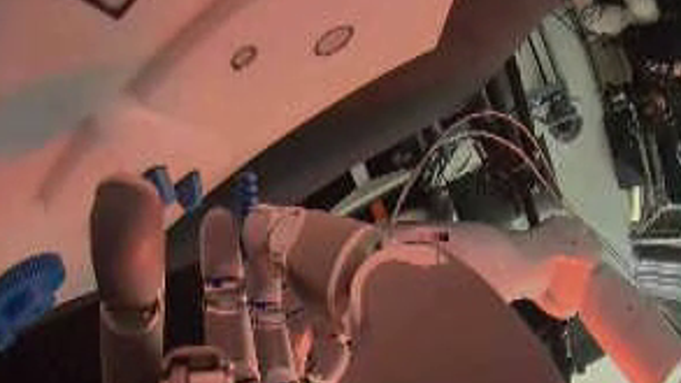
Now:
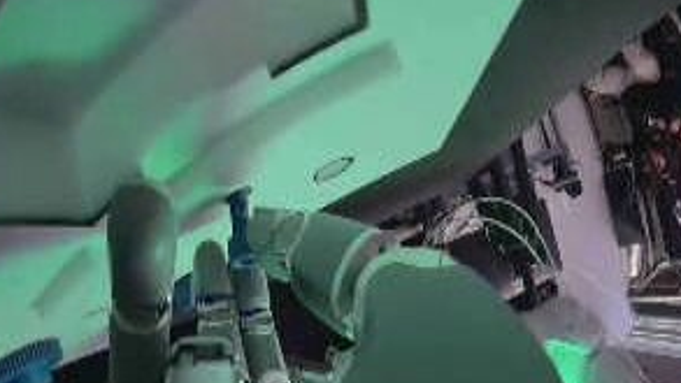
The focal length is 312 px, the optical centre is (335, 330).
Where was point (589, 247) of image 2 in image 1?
[589, 187]
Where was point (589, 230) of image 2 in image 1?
[589, 170]
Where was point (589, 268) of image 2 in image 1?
[590, 210]
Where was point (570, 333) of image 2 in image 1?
[574, 247]
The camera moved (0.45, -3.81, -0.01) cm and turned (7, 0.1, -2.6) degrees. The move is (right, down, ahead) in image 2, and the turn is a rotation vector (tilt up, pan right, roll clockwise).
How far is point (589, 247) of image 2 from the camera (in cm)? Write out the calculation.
Same point in image 1: (589, 187)
Lens distortion: too large to triangulate
Estimated depth: about 203.7 cm
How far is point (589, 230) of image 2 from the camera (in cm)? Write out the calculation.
Same point in image 1: (589, 170)
Lens distortion: too large to triangulate
Estimated depth: about 200.6 cm
